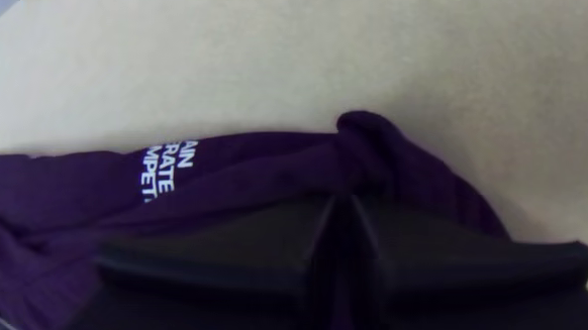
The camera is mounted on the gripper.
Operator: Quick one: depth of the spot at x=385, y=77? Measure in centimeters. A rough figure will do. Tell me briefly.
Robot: Roughly 12 centimeters from the viewpoint.
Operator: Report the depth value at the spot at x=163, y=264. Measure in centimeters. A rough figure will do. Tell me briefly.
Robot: About 4 centimeters from the camera.
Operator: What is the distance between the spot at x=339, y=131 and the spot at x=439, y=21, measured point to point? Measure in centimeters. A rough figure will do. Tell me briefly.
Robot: About 6 centimeters apart.
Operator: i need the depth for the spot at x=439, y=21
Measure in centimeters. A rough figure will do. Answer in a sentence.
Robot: The spot at x=439, y=21 sits about 11 centimeters away.
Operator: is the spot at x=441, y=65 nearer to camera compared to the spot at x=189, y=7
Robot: yes
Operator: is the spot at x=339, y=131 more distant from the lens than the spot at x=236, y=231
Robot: yes
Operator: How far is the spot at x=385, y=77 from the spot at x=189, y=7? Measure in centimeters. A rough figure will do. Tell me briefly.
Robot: About 10 centimeters apart.
